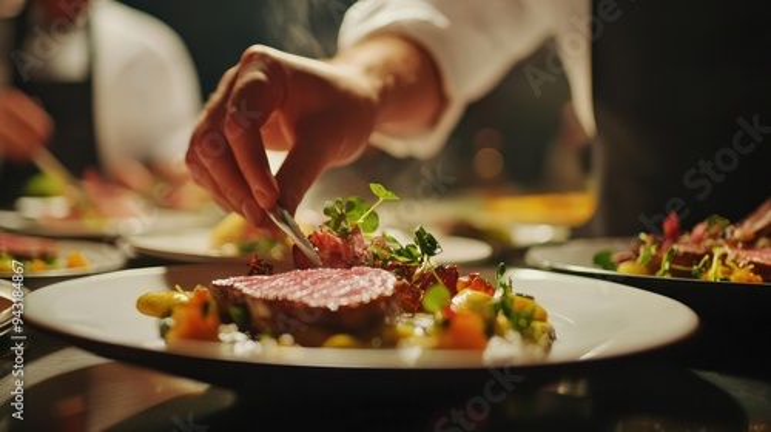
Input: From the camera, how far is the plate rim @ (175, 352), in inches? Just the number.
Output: 17.9
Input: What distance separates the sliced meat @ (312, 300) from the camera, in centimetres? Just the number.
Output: 54.4
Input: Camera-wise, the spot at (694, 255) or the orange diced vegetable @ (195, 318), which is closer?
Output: orange diced vegetable @ (195, 318)
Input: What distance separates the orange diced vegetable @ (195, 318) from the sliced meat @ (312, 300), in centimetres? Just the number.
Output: 4.9
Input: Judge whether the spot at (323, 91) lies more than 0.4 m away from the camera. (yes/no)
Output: yes
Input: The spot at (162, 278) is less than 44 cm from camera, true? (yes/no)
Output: no
